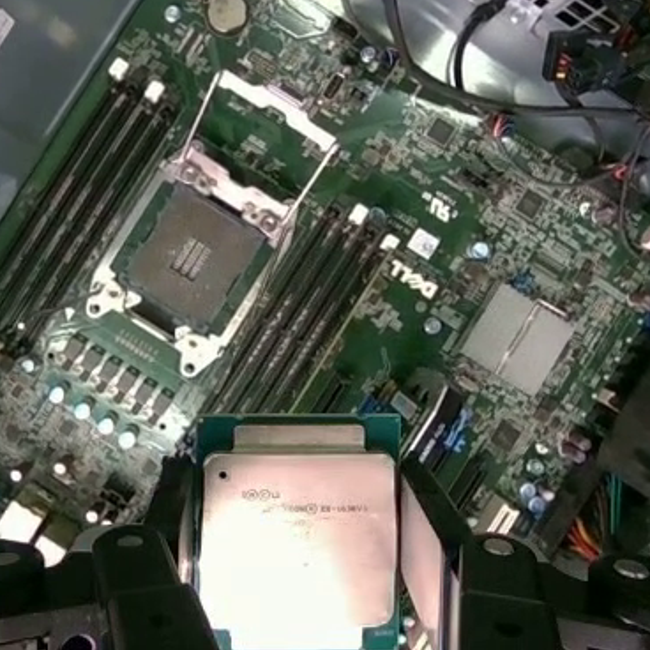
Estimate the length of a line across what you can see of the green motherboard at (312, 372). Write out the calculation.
Physical span: about 30.9 cm
Endpoints: (22, 190), (542, 517)
Apparent span = sqrt((542 - 22)^2 + (517 - 190)^2) = 614 px
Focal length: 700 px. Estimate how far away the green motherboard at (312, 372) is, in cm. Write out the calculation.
Depth = focal length * physical span / apparent span = 700 * 30.9 / 614 = 35.2 cm
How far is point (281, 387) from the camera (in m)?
0.348
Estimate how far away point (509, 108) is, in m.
0.343
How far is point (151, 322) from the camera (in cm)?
35.0
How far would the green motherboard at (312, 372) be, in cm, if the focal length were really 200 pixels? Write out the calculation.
Depth = focal length * physical span / apparent span = 200 * 30.9 / 614 = 10.1 cm
